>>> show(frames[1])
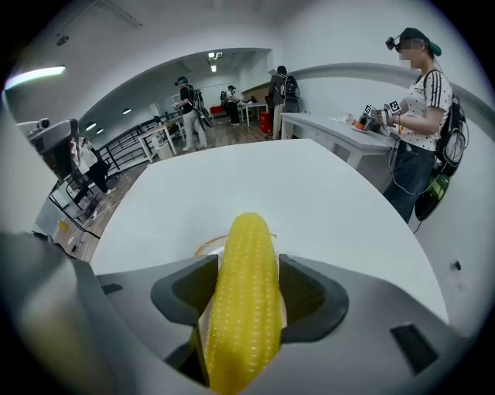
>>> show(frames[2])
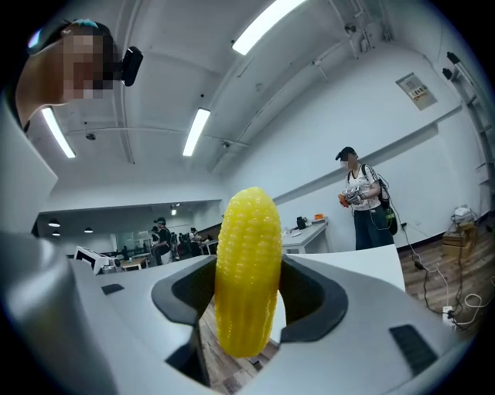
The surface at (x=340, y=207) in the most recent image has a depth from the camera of 60.6 inches.
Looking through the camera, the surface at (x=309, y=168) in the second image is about 71.7 inches away.
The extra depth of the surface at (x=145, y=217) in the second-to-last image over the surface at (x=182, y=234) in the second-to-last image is 0.9 inches.
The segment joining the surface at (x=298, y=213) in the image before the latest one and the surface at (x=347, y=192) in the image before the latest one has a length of 4.9 inches.
